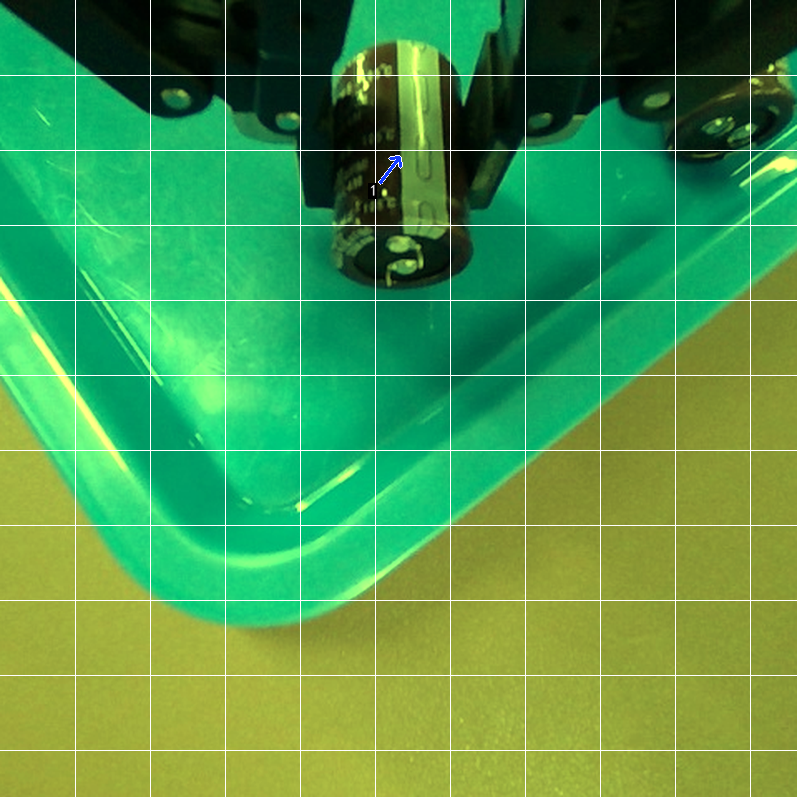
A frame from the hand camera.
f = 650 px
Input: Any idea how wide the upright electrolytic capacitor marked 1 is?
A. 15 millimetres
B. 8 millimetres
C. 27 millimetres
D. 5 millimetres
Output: C. 27 millimetres
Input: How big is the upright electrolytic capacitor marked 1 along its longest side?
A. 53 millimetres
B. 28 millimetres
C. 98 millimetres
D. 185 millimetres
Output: A. 53 millimetres
